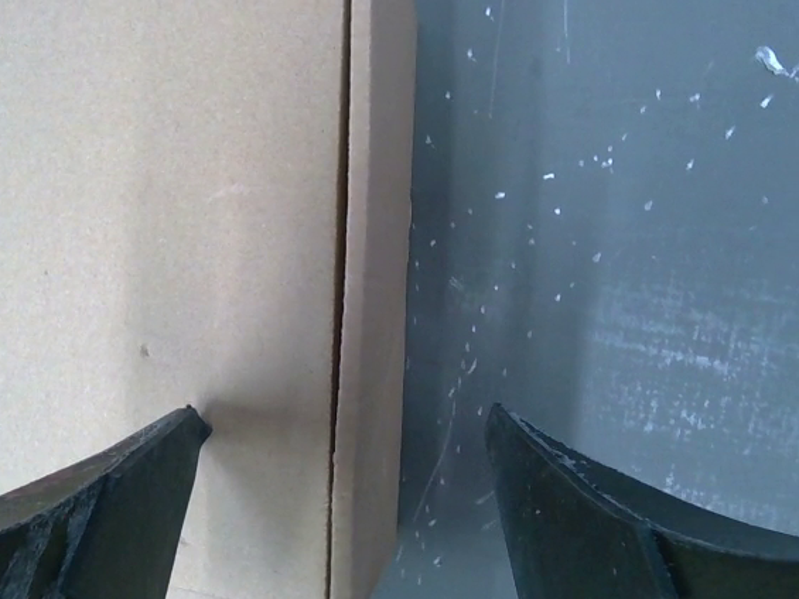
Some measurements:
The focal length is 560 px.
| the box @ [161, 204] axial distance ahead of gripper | 4.4 cm |
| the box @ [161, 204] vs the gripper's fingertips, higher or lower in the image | higher |
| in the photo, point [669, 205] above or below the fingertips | above |
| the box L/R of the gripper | left |
